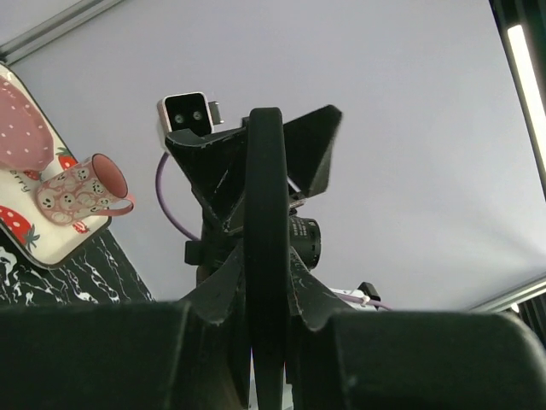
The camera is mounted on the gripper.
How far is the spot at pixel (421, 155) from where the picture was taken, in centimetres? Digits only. 76.3
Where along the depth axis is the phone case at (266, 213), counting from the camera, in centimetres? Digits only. 9.1
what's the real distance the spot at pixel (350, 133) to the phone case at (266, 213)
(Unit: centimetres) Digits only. 70.0
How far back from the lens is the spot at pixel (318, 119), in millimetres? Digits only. 218
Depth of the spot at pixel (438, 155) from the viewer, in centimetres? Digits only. 76.3
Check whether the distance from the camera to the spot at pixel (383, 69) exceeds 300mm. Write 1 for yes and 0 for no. 1
